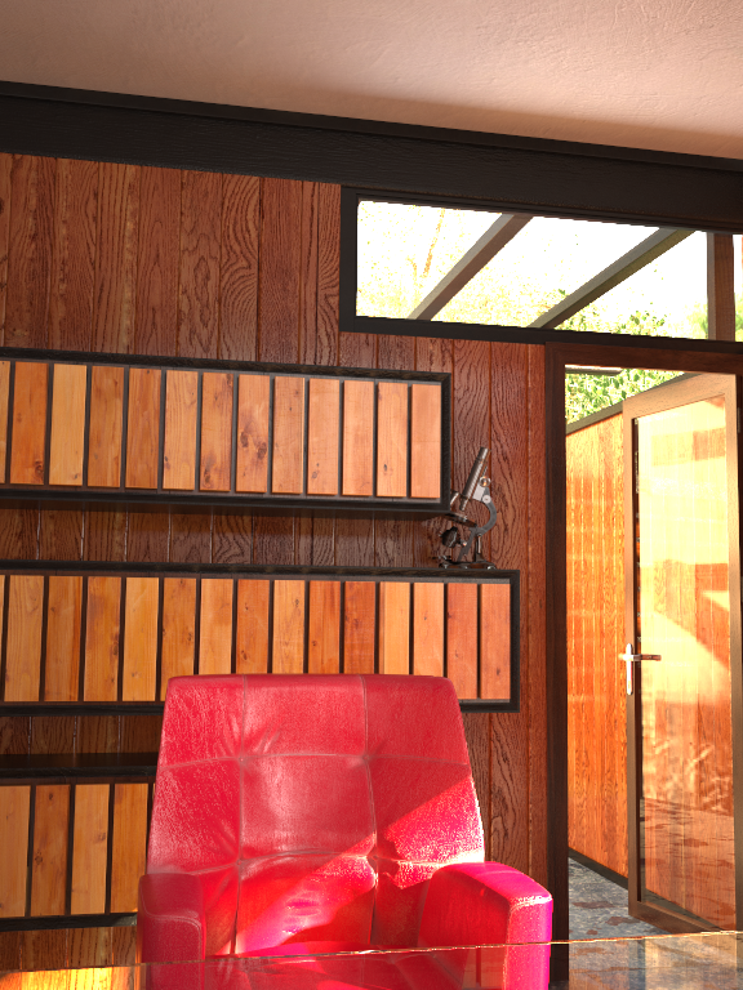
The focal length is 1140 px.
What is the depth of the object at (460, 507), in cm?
324.3
